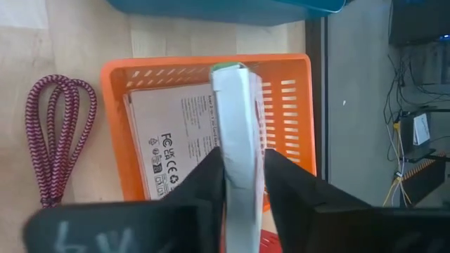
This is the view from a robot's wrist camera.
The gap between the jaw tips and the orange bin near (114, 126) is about 6.8 centimetres.
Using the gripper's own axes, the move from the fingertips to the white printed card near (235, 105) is 0.7 centimetres left, 3.4 centimetres up and 2.0 centimetres back.
